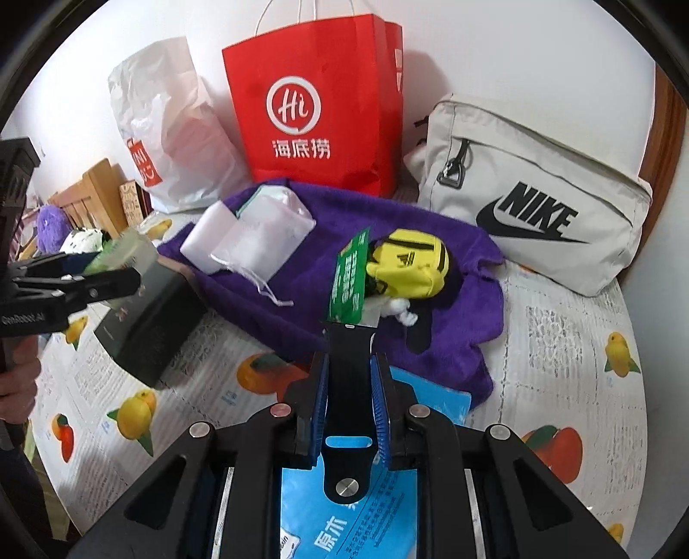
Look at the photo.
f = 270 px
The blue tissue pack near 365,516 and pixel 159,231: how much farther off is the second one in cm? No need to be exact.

29 cm

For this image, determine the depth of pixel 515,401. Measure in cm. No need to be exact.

18 cm

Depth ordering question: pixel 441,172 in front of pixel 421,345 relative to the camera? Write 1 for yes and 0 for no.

0

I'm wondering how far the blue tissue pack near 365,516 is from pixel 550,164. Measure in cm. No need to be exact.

35 cm

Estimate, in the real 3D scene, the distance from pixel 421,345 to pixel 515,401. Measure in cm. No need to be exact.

10 cm

